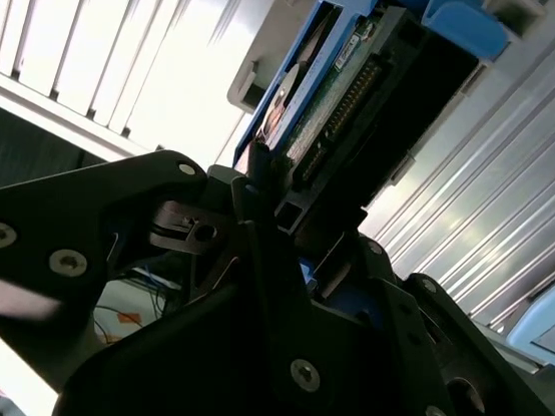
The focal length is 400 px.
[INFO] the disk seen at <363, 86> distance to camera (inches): 4
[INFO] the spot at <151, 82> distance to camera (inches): 16
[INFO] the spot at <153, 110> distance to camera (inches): 16
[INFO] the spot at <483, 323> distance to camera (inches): 23
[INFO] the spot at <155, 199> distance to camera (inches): 4
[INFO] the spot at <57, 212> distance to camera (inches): 3
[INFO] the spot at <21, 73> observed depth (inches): 15
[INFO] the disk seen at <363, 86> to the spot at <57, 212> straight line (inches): 3
